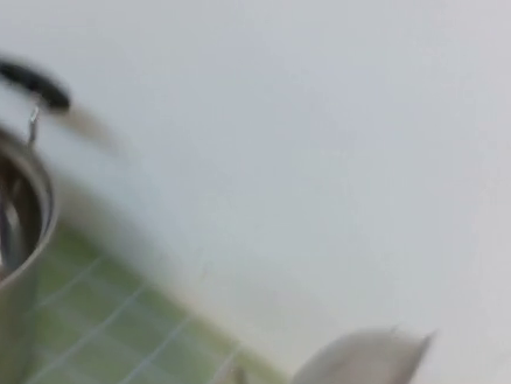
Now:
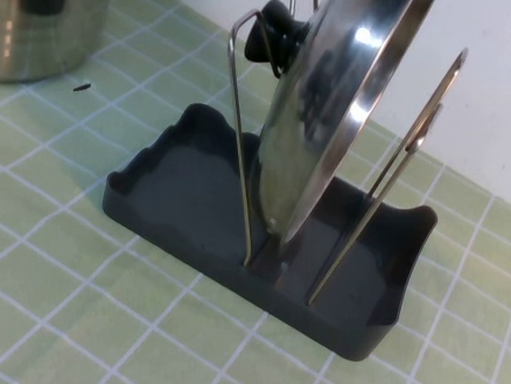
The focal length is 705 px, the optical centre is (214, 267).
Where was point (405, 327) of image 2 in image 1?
out of view
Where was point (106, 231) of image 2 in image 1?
out of view
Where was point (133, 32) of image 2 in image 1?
[75, 343]
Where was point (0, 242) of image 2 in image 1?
out of view
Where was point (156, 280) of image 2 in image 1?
out of view
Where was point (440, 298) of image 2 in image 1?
out of view
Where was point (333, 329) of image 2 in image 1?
out of view
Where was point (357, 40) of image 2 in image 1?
out of view
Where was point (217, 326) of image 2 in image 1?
out of view
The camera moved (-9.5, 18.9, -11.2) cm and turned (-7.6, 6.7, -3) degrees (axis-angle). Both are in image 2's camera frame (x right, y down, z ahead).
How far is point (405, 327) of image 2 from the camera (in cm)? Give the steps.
Match in image 1: out of view, so can't triangulate
Estimated depth ≈ 48.1 cm
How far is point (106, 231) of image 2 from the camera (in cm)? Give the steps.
Match in image 1: out of view, so can't triangulate
Estimated depth ≈ 45.6 cm
